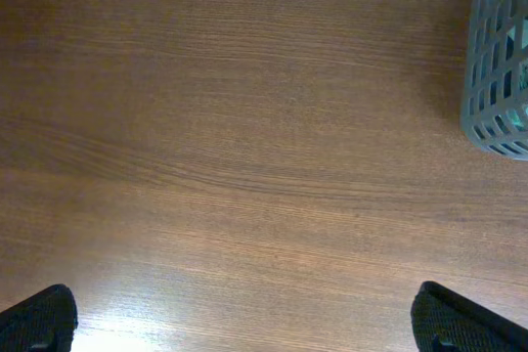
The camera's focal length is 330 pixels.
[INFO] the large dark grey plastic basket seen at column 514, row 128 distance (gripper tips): 11.2 in.
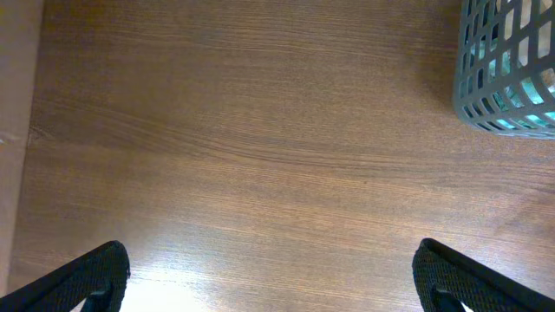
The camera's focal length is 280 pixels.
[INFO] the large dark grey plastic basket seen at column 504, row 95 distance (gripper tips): 10.7 in.
